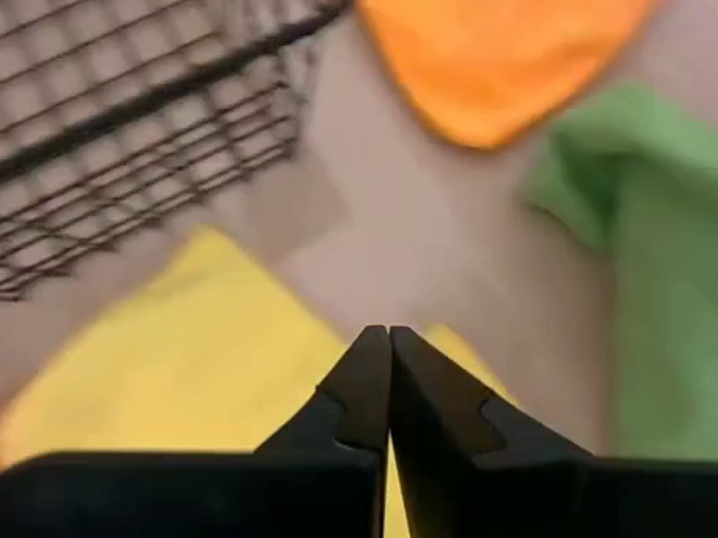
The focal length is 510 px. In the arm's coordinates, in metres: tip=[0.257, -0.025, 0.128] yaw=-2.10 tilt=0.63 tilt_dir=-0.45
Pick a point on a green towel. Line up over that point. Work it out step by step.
Green towel: at (710, 212)
Where the gripper would land: (382, 373)
Error right in the image ≈ 0.114 m
Error up in the image ≈ 0.051 m
Image right, in the arm's axes = (cos(yaw), sin(yaw)) = (cos(-2.10), sin(-2.10)) = (-0.505, -0.863)
Image up, in the arm's axes = (-sin(yaw), cos(yaw)) = (0.863, -0.505)
Move = error right × image right + error up × image up = 0.114 × (-0.505, -0.863) + 0.051 × (0.863, -0.505) = (-0.014, -0.124) m
New position = tip + move = (0.257, -0.025) + (-0.014, -0.124) = (0.243, -0.149) m
Length of the move = √((-0.014)² + (-0.124)²) = 0.125 m
Lined up before moving (within 0.02 m)? 0.125 ≥ 0.02, so no
